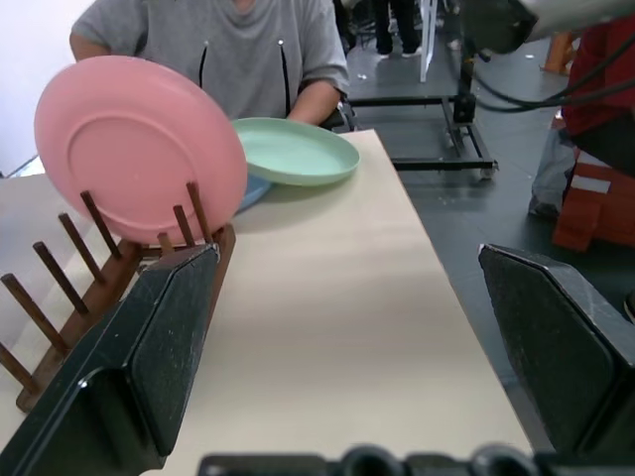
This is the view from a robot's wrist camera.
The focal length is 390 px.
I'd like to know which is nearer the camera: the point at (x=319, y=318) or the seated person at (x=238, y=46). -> the point at (x=319, y=318)
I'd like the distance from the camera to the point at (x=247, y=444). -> roughly 10.2 in
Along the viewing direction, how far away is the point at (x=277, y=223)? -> roughly 18.0 in
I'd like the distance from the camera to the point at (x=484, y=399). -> roughly 10.4 in
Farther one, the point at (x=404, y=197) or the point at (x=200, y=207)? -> the point at (x=404, y=197)
